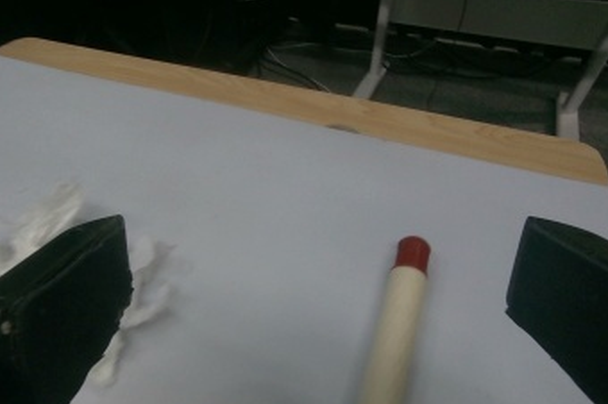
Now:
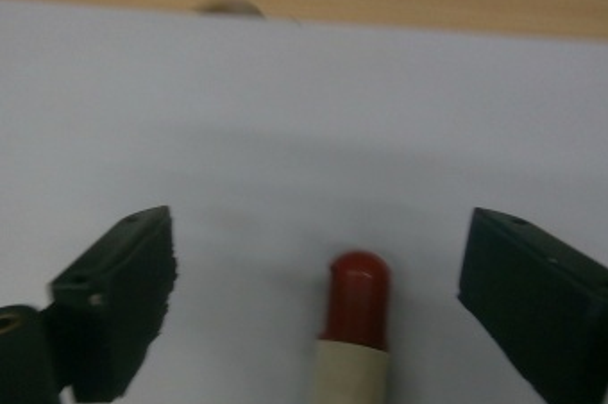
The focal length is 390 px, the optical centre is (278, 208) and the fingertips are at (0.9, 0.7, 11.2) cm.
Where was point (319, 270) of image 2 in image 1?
[391, 243]
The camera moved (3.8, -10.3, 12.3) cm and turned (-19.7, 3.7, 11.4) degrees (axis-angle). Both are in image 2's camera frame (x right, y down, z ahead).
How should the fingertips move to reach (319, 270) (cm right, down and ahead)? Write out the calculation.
Match in image 1: (391, 243)
Lens distortion: small
Corrected for the turn = (391, 243) rotated by (19.7, -3.7, -11.4) degrees = (359, 87)
Shift in y = 87 - 270 = -183 px
Pixels from centre = 87 - 208 = -121 px
Depth = (focal length × move down - pixels from centre × move ahead) / shift = (390 × (-10.3) - (-121) × 12.3) / (-183) = (-4017 - (-1488.3)) / (-183) = -2528.7 / (-183) = 13.8 cm
Right of the camera = (x - centre x) × depth / focal length = (319 - 278) × 13.8 / 390 = 1.5 cm
Down from the camera = (y - centre y) × depth / focal length = (270 - 208) × 13.8 / 390 = 2.2 cm
From the fingertips = (right, down, depth) - fingertips = (1.5, 2.2, 13.8) - (0.9, 0.7, 11.2) = (0.6, 1.5, 2.6) cm
Is that point where the fingertips would close? no
